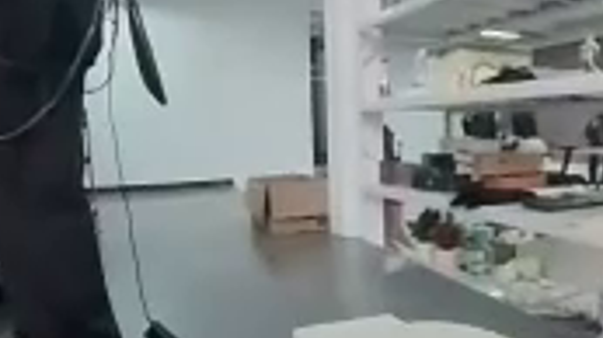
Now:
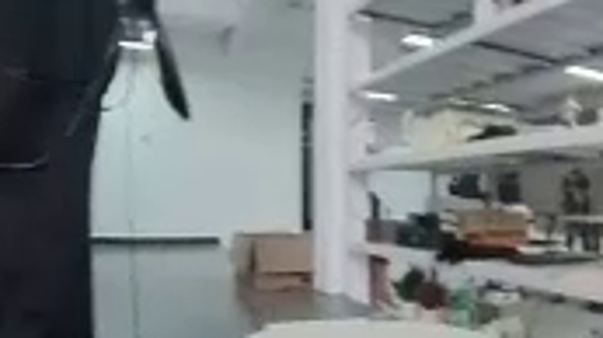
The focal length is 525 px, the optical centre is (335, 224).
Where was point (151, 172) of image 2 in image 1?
[162, 117]
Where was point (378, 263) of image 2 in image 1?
[392, 205]
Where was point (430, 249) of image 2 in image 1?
[445, 192]
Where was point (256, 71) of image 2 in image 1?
[262, 6]
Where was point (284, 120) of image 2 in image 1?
[292, 56]
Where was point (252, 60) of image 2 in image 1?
out of view
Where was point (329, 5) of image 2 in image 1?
out of view
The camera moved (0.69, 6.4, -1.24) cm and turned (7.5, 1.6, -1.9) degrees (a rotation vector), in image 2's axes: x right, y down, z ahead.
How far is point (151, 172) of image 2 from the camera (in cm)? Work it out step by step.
Same point in image 1: (162, 117)
Lens distortion: too large to triangulate
Estimated depth ≈ 572.0 cm
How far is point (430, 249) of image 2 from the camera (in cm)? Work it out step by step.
Same point in image 1: (445, 192)
Lens distortion: small
With the camera's turn undone = (445, 192) rotated by (-7.5, -1.6, 1.9) degrees = (430, 264)
Parallax in y = 264 - 249 = 15 px
Pixels from centre = 264 - 224 = 40 px
Depth = (focal length × move down - pixels from centre × move ahead) / parallax = (525 × 6.4 - 40 × (-1.24)) / 15 = (3360 - (-49.6)) / 15 = 3409.6 / 15 = 227.3 cm
